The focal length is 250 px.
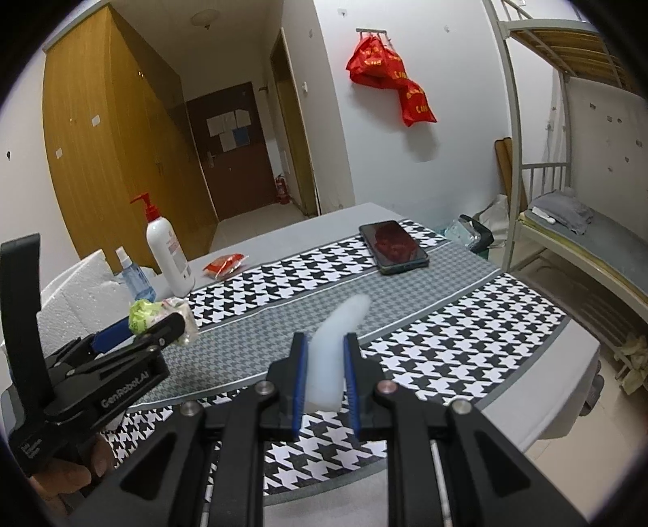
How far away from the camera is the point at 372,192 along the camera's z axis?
140.3cm

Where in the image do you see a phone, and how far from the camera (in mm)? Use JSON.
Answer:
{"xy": [392, 247], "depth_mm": 382}

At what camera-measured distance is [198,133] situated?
9.637 feet

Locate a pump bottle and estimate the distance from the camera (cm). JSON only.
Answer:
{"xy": [168, 251], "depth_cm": 36.5}

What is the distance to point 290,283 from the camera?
14.69 inches

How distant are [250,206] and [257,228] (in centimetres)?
100.4

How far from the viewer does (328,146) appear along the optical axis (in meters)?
1.489

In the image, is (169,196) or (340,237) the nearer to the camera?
(340,237)

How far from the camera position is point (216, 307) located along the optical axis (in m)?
0.359

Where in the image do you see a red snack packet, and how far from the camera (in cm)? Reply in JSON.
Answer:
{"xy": [225, 264], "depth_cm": 42.4}

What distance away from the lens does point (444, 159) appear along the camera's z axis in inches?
56.21

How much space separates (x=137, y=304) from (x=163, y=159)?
2.244 meters

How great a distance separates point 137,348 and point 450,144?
1.872 m

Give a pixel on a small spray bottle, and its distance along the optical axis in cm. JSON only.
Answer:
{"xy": [132, 272], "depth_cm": 38.0}

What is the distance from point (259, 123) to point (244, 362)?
3.877 meters

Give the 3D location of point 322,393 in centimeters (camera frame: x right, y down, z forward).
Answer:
(-0.1, 5.3, 10.4)

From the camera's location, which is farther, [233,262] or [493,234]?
[493,234]

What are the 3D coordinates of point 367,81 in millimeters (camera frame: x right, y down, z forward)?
(232, -1041, 1013)

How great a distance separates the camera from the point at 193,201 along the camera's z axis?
8.192ft

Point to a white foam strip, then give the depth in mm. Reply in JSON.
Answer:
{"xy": [335, 337], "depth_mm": 126}

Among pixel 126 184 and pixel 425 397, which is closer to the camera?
pixel 425 397

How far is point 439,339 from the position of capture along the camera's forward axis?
0.232 m

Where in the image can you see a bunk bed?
(587,227)
